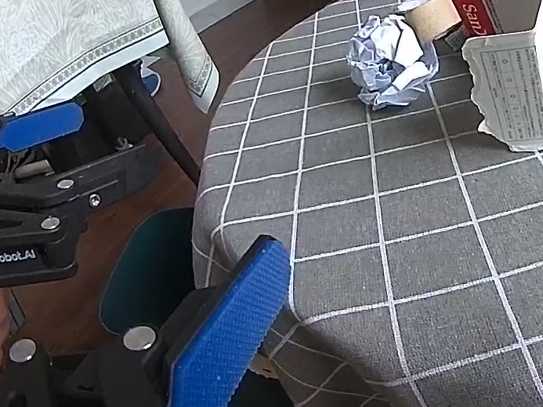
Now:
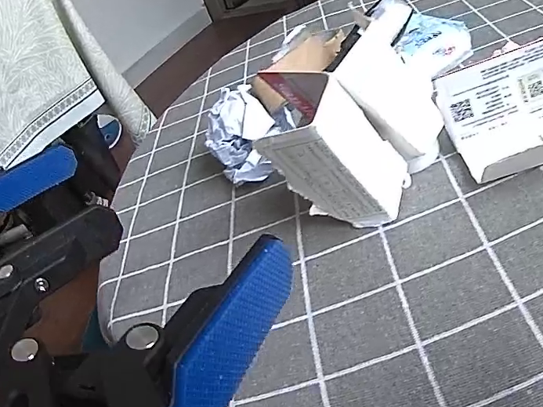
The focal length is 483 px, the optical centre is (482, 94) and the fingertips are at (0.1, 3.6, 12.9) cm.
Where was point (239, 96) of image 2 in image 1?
[393, 23]
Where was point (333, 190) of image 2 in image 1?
[513, 106]
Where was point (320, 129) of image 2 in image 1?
[534, 37]
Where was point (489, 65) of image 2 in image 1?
out of view
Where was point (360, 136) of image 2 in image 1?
out of view
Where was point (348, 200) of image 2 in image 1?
[521, 118]
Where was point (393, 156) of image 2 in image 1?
out of view
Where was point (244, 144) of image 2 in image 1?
[391, 68]
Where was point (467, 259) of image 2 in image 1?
out of view
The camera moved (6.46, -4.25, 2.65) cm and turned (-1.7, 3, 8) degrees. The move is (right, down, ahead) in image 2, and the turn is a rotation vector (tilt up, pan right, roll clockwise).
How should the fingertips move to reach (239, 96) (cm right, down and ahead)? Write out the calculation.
Match in image 1: (393, 23)
Lens distortion: too large to triangulate
Estimated depth: about 24.7 cm
Right of the camera: about -13.7 cm
Down from the camera: about 0.1 cm
From the fingertips = (right, down, depth) - fingertips = (-13.7, 0.1, 24.7) - (0.1, 3.6, 12.9) = (-13.8, -3.5, 11.8) cm
Is that point where the fingertips would close? no
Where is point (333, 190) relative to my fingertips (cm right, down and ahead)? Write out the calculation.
Match in image 1: (513, 106)
Lens distortion: small
With the camera's turn undone = (513, 106) rotated by (1.7, -3, -8) degrees = (488, 89)
Parallax in x = 488 - 333 = 155 px
Pixels from centre = 488 - 482 = 6 px
Depth = (focal length * move right - pixels from centre * move ahead) / parallax = (483 * 6.46 - 6 * 2.65) / 155 = (3120.18 - 15.9) / 155 = 3104.28 / 155 = 20.0 cm
Right of the camera: about -6.5 cm
Down from the camera: about 4.2 cm
From the fingertips = (right, down, depth) - fingertips = (-6.5, 4.2, 20.0) - (0.1, 3.6, 12.9) = (-6.6, 0.6, 7.1) cm
Is that point where the fingertips would close? no
